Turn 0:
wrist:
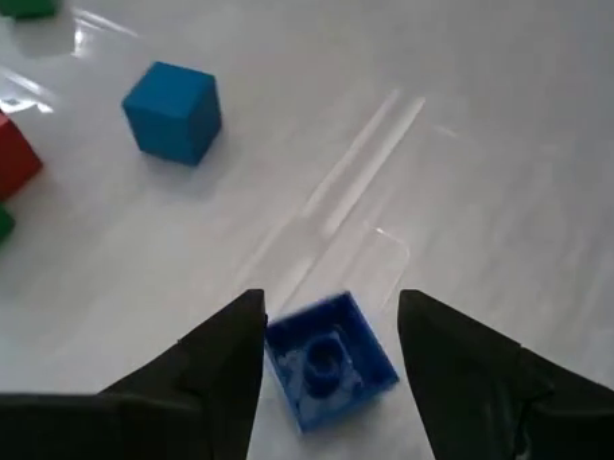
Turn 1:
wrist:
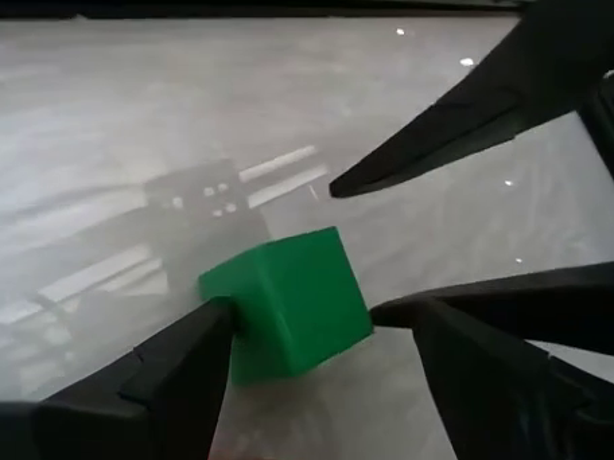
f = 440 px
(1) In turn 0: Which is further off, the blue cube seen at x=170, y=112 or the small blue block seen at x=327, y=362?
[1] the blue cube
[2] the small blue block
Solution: [1]
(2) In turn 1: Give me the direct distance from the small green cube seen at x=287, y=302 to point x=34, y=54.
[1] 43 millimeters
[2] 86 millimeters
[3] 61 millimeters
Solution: [2]
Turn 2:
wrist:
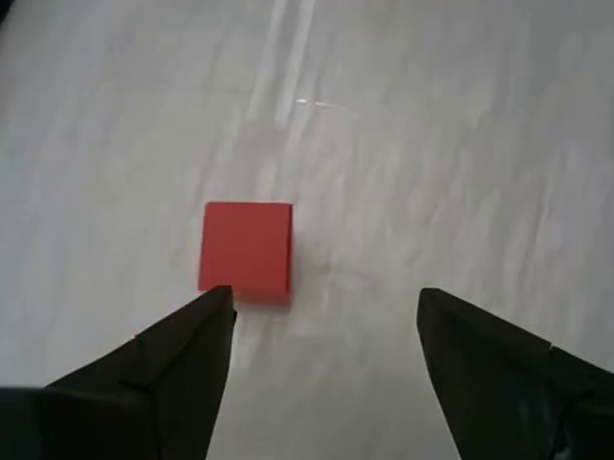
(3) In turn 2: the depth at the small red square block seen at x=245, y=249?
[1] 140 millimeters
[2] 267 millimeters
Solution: [1]
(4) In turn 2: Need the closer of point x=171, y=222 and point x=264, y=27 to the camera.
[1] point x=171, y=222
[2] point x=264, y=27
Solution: [1]
